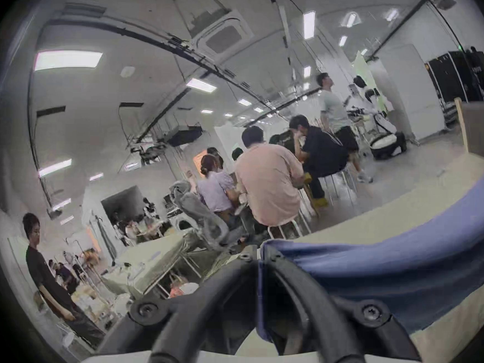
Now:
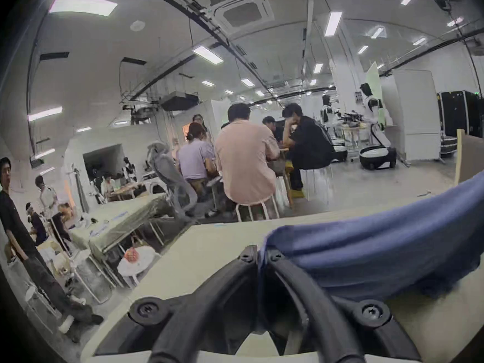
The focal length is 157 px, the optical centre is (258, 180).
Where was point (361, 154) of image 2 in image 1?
[371, 146]
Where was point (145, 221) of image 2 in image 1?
[179, 257]
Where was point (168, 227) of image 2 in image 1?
[203, 259]
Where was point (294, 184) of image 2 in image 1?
[315, 194]
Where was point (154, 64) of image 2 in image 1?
[151, 104]
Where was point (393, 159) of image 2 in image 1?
[403, 142]
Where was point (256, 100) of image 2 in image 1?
[257, 117]
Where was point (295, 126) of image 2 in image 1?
[303, 137]
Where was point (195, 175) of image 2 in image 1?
[222, 207]
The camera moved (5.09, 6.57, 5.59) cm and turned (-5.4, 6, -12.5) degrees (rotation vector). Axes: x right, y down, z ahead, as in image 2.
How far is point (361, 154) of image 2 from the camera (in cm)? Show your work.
In image 1: (371, 146)
Lens distortion: too large to triangulate
Depth by eye ≈ 247.5 cm
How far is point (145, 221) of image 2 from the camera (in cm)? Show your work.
In image 1: (179, 257)
Lens distortion: too large to triangulate
Depth by eye ≈ 139.8 cm
